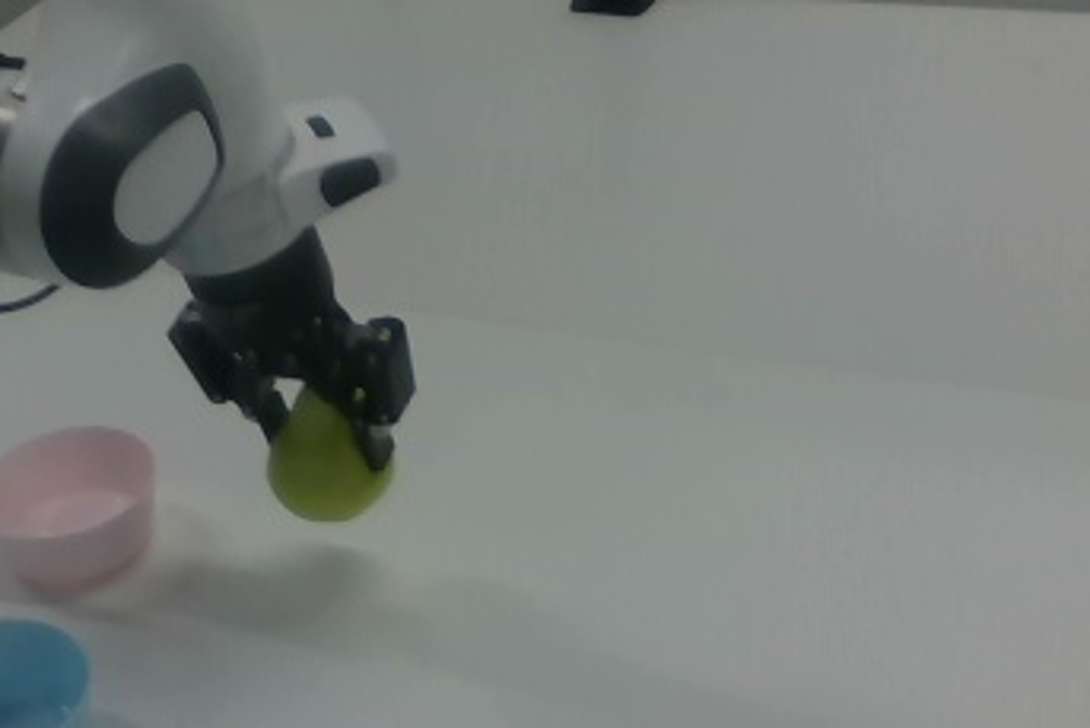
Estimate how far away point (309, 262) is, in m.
1.001
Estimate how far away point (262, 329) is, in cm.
100.5
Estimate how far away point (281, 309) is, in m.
1.000
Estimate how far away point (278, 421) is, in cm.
111.9
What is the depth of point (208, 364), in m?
1.091
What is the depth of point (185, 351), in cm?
108.7
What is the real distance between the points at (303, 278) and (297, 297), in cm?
1.0
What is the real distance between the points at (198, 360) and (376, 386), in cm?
11.3
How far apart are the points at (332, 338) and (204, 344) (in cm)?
9.1
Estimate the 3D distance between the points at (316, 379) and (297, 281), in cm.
7.1
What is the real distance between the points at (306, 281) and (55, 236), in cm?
18.9
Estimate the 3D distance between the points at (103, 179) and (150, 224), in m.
0.037
